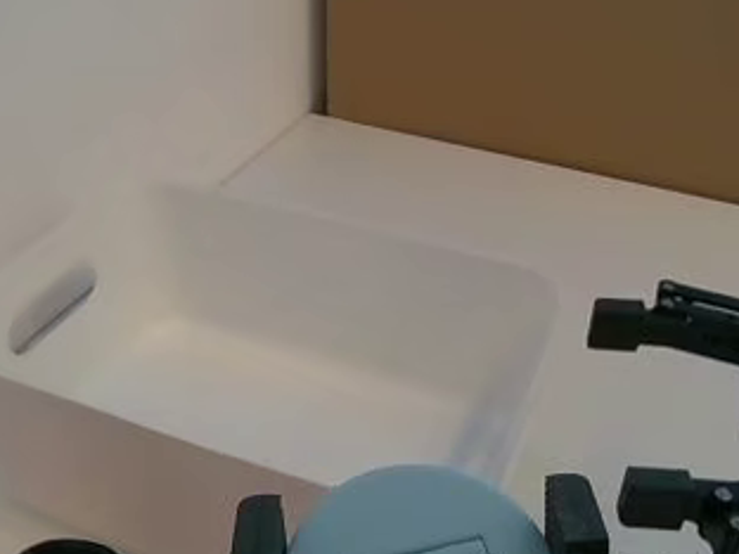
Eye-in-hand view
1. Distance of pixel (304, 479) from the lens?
Roughly 0.402 metres.
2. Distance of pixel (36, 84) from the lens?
Roughly 0.593 metres.
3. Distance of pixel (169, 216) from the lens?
Roughly 0.615 metres.
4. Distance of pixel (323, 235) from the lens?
Roughly 0.579 metres.
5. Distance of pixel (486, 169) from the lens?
Roughly 0.862 metres.
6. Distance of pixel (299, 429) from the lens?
Roughly 0.589 metres.
